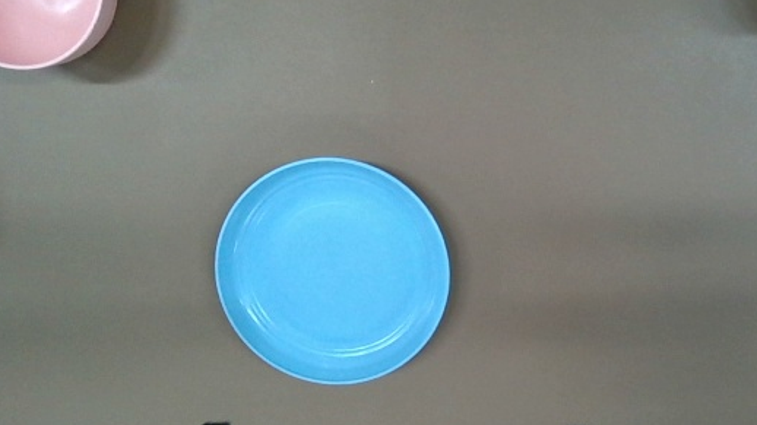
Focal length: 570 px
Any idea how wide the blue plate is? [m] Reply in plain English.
0.202 metres, roughly.
